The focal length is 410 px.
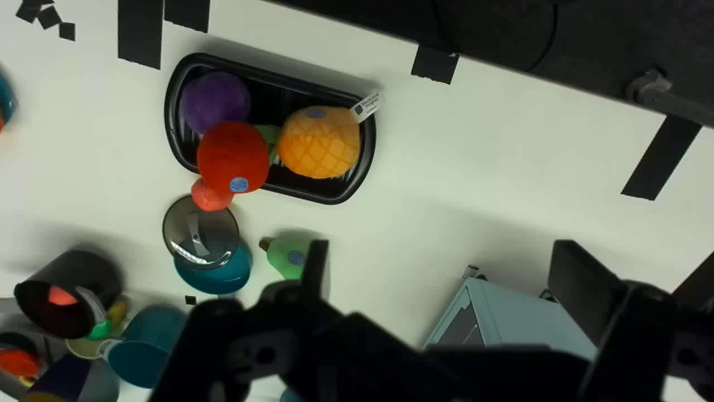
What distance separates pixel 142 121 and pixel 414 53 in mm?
355

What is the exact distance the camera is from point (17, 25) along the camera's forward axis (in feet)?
1.562

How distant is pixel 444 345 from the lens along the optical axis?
656 mm

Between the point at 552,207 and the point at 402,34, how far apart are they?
0.821 meters

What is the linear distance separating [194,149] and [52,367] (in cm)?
56.1

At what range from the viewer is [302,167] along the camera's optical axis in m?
0.468

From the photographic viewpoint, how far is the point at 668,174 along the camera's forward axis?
543mm

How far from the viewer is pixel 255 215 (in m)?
0.595

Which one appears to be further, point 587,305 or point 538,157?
point 538,157

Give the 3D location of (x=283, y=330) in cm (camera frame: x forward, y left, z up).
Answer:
(10.9, 2.0, -3.4)

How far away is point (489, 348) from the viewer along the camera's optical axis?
0.099 m

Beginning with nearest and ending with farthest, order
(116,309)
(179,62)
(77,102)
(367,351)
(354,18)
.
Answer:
1. (367,351)
2. (179,62)
3. (77,102)
4. (116,309)
5. (354,18)

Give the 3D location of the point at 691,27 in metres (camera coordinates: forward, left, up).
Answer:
(1.165, -0.947, 0.496)

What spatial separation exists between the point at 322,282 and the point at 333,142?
1.078 ft

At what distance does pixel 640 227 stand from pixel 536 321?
8.07 inches

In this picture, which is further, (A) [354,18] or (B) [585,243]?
(A) [354,18]

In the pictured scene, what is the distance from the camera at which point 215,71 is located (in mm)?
468

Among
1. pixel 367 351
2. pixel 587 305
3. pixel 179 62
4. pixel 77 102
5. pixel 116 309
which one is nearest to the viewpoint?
pixel 367 351

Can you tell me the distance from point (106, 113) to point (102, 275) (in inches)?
9.84

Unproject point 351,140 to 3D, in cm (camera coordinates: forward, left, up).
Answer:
(45.6, 0.8, 6.9)

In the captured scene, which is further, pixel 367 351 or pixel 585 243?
pixel 585 243

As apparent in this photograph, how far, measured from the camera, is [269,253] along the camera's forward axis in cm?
59.2

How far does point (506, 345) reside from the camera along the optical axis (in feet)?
1.623
